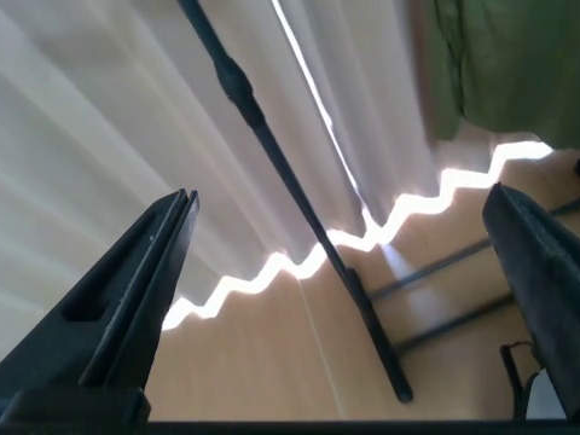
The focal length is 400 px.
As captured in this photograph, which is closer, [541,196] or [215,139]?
[215,139]

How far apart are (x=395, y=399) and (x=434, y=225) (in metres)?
0.501

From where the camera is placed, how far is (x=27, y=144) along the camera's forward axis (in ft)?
2.452

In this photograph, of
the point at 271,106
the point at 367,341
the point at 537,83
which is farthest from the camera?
the point at 367,341

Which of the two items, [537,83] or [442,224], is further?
[442,224]

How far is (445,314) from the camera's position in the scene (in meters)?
1.005

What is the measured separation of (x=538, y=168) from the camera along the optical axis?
112.7 centimetres

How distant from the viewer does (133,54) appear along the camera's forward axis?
0.666 meters

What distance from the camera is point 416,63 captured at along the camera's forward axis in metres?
0.782

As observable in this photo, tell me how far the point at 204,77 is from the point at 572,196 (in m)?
1.015

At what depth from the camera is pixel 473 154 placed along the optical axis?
3.346 feet

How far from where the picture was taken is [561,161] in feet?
3.639

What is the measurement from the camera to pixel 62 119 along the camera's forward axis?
0.723 m

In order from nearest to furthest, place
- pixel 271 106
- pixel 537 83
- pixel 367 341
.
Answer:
pixel 537 83
pixel 271 106
pixel 367 341

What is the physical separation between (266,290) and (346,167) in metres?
0.518

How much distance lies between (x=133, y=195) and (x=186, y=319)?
58.2cm

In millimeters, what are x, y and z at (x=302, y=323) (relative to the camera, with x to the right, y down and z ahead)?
(39, 311, 1150)

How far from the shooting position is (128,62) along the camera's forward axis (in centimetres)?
67.4

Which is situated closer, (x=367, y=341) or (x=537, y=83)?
(x=537, y=83)

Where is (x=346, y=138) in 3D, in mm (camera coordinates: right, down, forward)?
(128, -178, 880)

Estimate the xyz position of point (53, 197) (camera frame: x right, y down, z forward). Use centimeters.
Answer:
(-49.4, -4.2, 84.3)

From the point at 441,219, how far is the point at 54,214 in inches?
39.50

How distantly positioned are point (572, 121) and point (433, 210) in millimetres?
578
